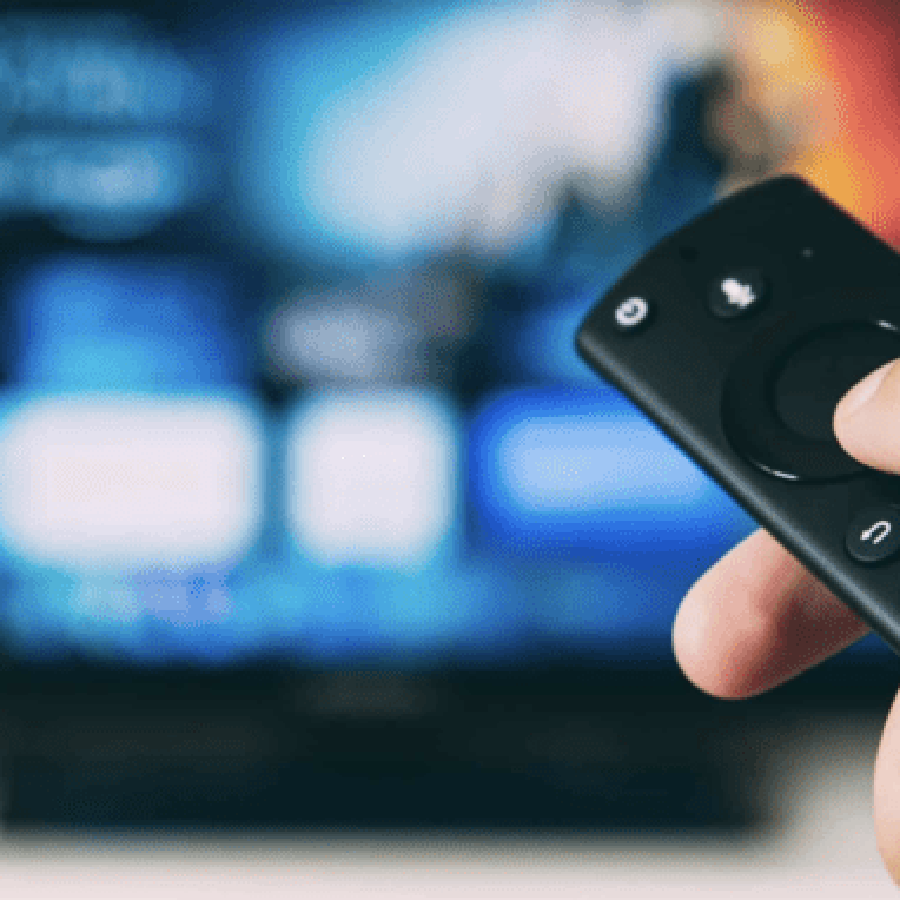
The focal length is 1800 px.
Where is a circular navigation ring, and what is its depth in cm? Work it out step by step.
Location: (804, 396)
Opposite edges: (745, 460), (872, 321)
Size in pixels = sqrt((872 - 745)**2 + (460 - 321)**2) = 188 px
Real size ~ 2.6 cm
Depth = focal length * real size / size in pixels = 1800 * 2.6 / 188 = 24.9 cm
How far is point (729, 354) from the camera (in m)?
0.249
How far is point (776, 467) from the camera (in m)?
0.239
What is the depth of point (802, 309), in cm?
25.2
